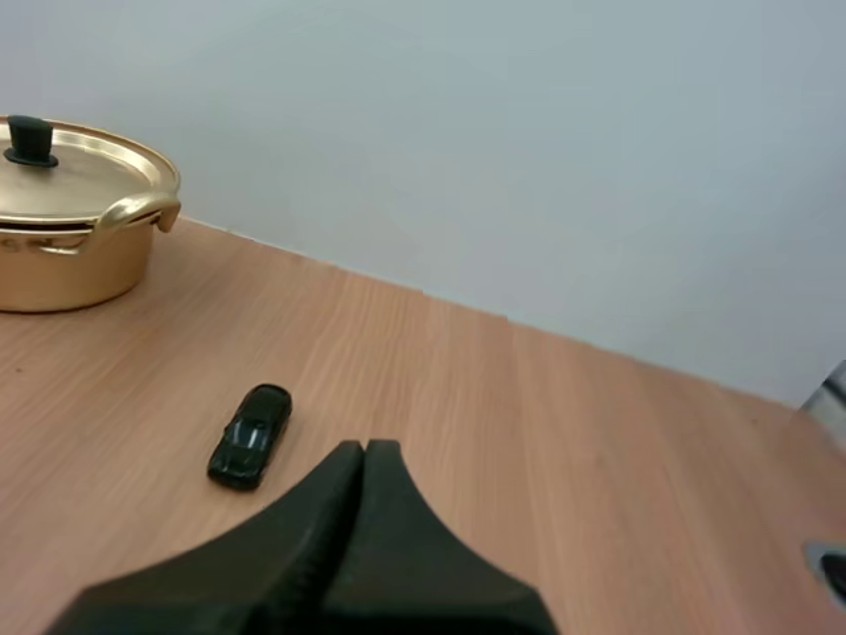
> Planning a pinch grasp on the car located at (250, 437): how wide is it, in inches? No need to be exact. Write numbers in words.
one inch
